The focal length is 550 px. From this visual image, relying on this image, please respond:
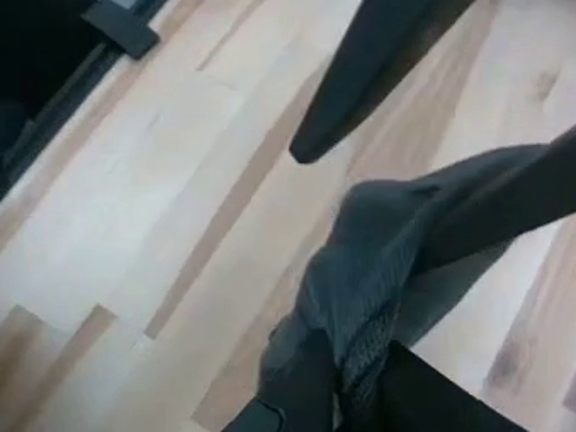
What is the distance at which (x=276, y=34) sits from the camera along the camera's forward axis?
0.410 meters

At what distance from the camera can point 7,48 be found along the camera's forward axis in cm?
76.7

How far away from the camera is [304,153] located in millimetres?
105

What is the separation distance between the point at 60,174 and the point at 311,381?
0.334m

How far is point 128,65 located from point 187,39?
4.7 cm

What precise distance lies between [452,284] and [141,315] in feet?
0.855

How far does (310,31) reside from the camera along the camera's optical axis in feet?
1.343

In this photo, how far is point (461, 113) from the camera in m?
0.379

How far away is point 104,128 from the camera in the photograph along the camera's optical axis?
0.383 metres

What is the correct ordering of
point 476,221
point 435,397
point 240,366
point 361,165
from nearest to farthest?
point 435,397 → point 476,221 → point 240,366 → point 361,165

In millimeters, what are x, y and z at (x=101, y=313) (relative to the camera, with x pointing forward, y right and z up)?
(333, -114, -60)

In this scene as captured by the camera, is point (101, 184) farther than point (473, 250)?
Yes

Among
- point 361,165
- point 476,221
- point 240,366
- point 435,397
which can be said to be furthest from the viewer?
point 361,165

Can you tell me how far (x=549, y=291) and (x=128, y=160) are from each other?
28.1 cm

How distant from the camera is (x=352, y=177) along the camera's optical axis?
1.190ft

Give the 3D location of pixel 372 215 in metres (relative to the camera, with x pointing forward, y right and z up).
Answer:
(0.113, 0.017, 0.000)

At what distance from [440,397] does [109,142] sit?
0.345 meters

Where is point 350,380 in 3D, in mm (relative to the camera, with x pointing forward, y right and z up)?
(87, 10, -27)

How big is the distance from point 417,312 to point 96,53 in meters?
0.371

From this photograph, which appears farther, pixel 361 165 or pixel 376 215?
pixel 361 165

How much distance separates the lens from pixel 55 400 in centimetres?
31.4

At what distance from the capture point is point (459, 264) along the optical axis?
0.335 feet

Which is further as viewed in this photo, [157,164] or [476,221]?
[157,164]
